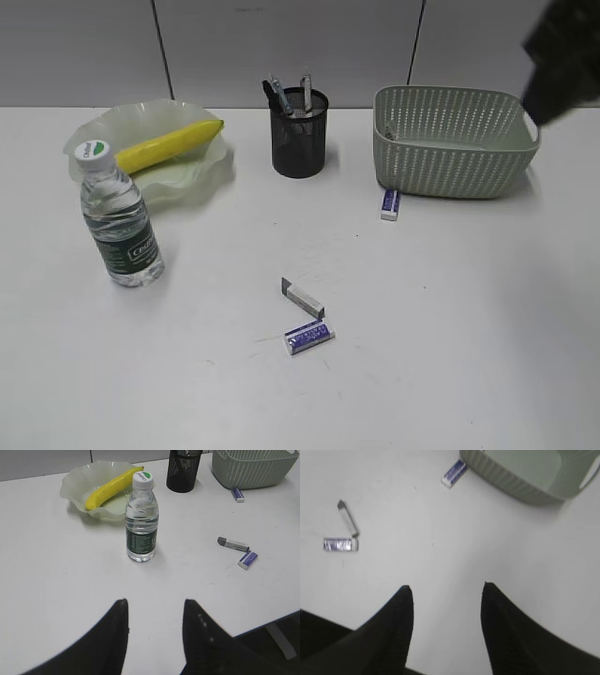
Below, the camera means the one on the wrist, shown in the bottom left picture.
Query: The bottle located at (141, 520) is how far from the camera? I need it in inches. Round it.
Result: approx. 15 in
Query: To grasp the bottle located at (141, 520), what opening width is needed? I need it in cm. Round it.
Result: approx. 6 cm
